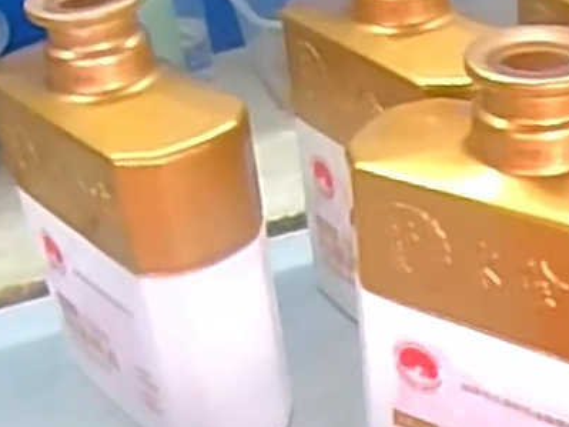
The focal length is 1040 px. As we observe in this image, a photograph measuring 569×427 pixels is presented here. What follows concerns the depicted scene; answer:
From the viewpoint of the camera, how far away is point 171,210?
1.077ft

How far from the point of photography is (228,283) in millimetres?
349

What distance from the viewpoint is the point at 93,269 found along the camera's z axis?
365mm

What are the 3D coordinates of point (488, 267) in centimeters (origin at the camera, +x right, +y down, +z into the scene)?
(5.6, 1.5, 28.1)

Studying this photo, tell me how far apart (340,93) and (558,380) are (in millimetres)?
150

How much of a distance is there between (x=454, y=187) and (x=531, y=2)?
160 millimetres

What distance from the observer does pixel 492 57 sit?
27.4cm

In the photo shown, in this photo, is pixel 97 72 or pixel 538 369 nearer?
pixel 538 369

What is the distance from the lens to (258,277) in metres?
0.35

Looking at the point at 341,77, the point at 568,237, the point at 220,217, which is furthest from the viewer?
the point at 341,77

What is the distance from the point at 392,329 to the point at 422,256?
35mm

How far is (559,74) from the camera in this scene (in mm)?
270

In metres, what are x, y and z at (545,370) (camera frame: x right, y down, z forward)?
(0.074, 0.044, 0.287)

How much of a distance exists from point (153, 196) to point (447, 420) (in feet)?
0.38

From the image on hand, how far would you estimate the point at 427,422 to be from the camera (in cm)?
32.9

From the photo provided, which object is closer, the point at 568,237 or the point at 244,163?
the point at 568,237

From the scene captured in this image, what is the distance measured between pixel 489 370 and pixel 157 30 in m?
0.29

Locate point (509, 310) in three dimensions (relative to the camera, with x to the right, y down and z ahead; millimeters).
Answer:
(62, 27, 283)

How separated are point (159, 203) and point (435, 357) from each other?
3.83 inches

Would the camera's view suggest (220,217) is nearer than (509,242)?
No

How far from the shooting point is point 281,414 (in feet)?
1.26

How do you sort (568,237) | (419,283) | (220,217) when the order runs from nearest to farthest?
(568,237) < (419,283) < (220,217)

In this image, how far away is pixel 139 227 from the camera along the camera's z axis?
0.33m
